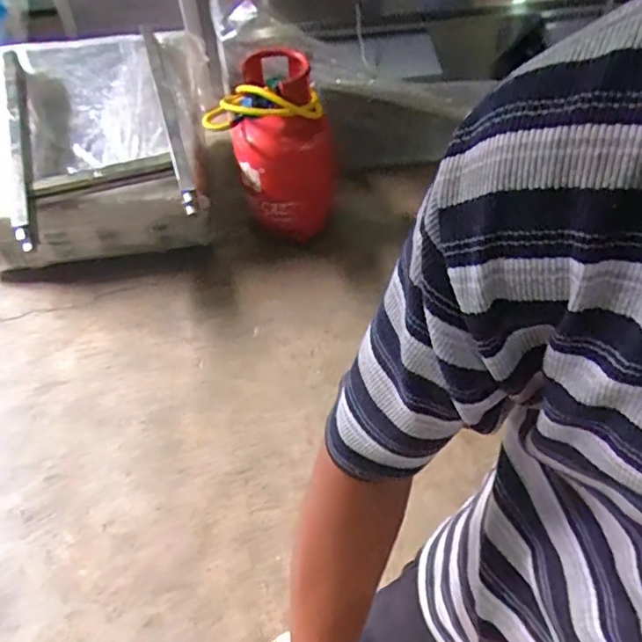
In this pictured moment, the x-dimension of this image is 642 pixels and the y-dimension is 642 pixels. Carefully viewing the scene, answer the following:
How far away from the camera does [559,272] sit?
0.776ft

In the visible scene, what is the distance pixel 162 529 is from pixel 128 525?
0.089 meters

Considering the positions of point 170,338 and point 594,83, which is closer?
point 594,83

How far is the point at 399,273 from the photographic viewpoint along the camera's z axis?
331mm

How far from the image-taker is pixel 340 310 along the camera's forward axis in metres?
1.810

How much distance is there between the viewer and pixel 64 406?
167.4 cm

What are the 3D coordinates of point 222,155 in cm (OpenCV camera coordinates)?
(-35.2, -59.5, 202.0)

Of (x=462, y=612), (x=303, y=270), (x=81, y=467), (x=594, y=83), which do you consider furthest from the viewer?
(x=303, y=270)

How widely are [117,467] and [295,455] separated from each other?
1.617 ft

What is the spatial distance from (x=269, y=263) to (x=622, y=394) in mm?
1795

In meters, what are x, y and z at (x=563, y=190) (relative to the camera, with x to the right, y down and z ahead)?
(0.094, -0.051, 0.219)

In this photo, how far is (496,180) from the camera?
236 millimetres

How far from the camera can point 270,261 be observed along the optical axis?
1.999 meters

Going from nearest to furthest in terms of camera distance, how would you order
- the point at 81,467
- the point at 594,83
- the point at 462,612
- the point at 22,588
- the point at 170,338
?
the point at 594,83 < the point at 462,612 < the point at 22,588 < the point at 81,467 < the point at 170,338

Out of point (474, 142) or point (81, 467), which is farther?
point (81, 467)

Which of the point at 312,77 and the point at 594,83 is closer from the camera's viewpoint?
the point at 594,83

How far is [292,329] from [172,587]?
2.649 feet

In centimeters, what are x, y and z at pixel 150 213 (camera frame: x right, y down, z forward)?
(-53.6, -33.9, 177.4)

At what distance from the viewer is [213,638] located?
130.0cm

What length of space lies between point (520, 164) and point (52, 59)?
81.36 inches

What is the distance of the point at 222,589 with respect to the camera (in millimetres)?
1357

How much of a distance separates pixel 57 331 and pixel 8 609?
0.851 metres

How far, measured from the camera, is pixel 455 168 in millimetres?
255
